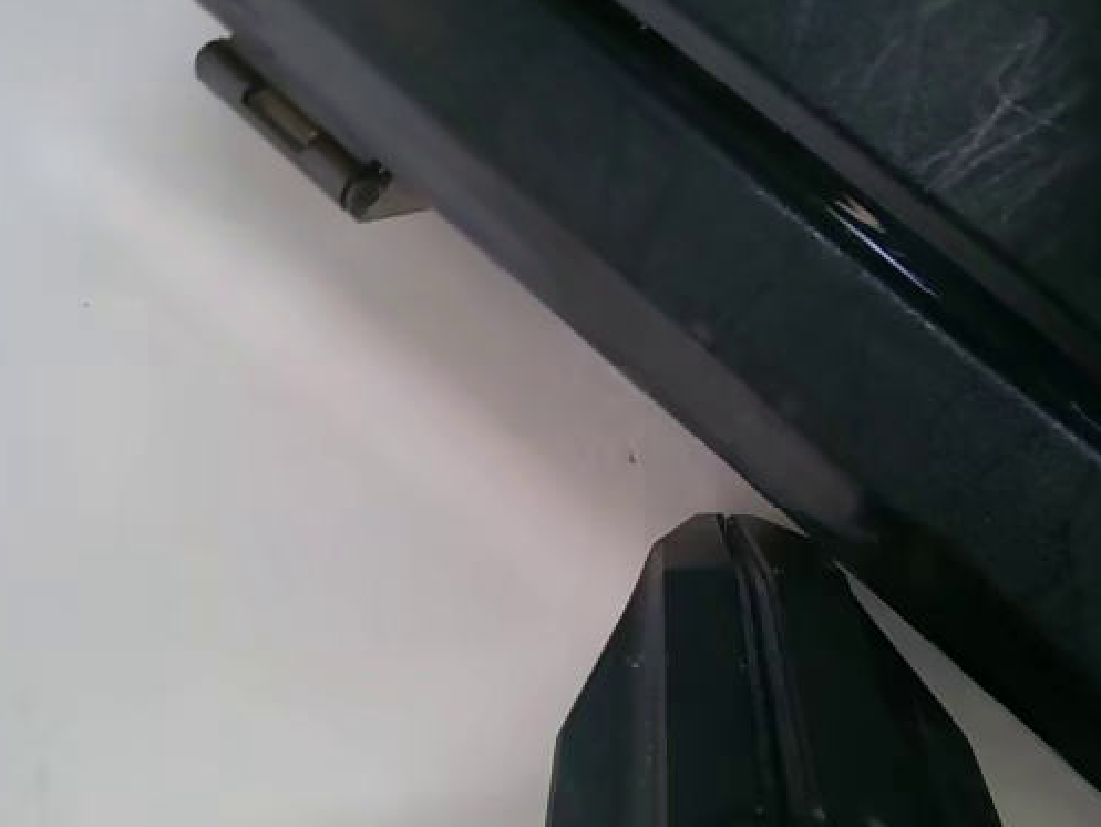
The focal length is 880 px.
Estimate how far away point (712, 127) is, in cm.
6.5
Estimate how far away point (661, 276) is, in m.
0.07
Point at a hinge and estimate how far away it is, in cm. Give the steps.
Pixel: (302, 136)
Edges: (199, 50), (398, 217)
Apparent size = √((398 - 199)² + (217 - 50)²) = 260 px
Real size ≈ 2.7 cm
Distance = focal length × real size / apparent size = 880 × 2.7 / 260 = 9.1 cm
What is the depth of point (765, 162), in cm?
6.4
